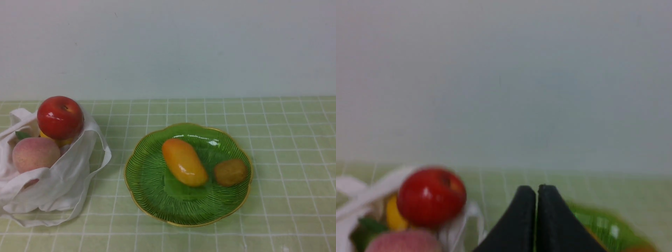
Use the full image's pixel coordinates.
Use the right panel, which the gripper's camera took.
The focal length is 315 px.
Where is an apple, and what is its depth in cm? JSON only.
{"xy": [431, 196], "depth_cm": 35.6}
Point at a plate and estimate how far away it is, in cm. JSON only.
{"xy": [603, 224], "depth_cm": 55.5}
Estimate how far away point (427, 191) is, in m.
0.36
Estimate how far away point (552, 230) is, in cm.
8.3
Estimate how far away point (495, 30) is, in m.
0.50
